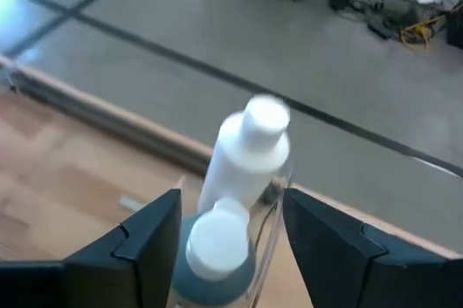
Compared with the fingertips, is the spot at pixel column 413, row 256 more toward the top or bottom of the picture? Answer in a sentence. The spot at pixel column 413, row 256 is closer to the bottom edge than the fingertips.
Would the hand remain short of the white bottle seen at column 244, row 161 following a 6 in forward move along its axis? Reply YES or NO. NO
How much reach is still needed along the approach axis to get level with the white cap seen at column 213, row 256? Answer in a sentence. Only counting the approach direction, the white cap seen at column 213, row 256 is forward of the fingertip plane by 1.3 cm.
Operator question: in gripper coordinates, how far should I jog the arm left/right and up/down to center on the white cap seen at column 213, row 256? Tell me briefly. You'd move 1.0 cm left and 3.7 cm down.
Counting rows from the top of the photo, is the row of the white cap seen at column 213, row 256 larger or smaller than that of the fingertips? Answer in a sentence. The row number is larger for the white cap seen at column 213, row 256.
